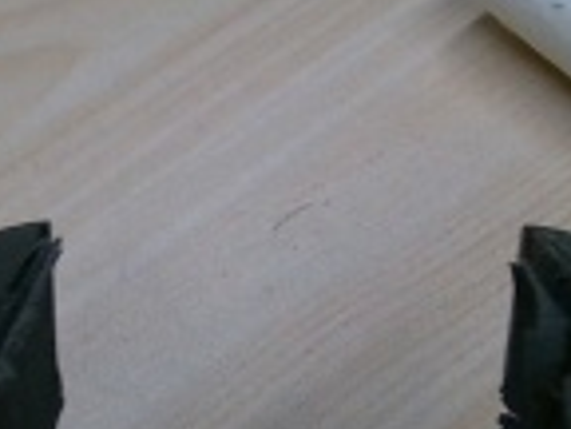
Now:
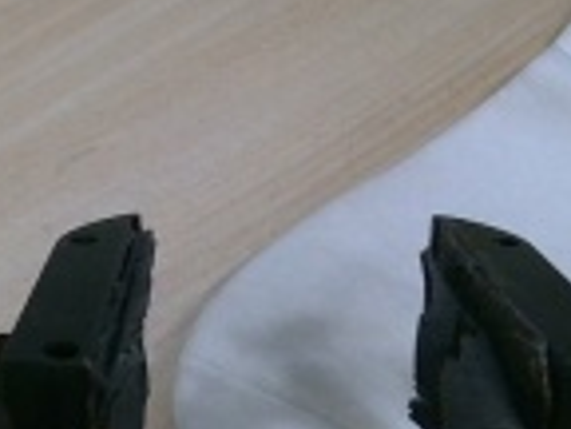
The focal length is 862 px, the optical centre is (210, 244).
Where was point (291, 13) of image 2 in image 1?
[495, 53]
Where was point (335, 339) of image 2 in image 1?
out of view
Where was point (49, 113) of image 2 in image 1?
[260, 168]
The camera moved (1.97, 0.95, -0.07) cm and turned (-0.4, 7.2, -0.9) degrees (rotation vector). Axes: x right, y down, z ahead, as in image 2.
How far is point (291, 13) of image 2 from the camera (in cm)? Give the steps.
In image 1: (495, 53)
Lens distortion: small
Corrected for the turn = (495, 53) rotated by (0.4, -7.2, 0.9) degrees = (382, 57)
Disparity in x = 382 - 291 = 91 px
Pixels from centre = 382 - 210 = 172 px
Depth = (focal length * move right - pixels from centre * move ahead) / disparity = (862 * 1.97 - 172 * (-0.07)) / 91 = (1698.14 - (-12.04)) / 91 = 1710.18 / 91 = 18.8 cm
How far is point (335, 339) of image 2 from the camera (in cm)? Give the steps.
In image 1: out of view, so can't triangulate
Depth ~ 14.0 cm
